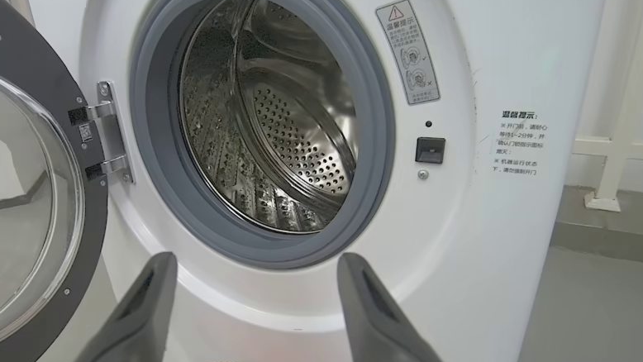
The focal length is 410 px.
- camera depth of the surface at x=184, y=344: 60.5 cm
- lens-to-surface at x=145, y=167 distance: 52.9 cm
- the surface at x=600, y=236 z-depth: 110.3 cm
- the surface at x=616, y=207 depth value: 118.3 cm
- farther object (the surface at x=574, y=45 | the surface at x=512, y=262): The surface at x=512, y=262
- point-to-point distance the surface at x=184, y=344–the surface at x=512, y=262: 48.4 cm
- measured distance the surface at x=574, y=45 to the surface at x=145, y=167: 46.1 cm
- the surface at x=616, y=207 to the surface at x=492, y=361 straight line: 98.7 cm
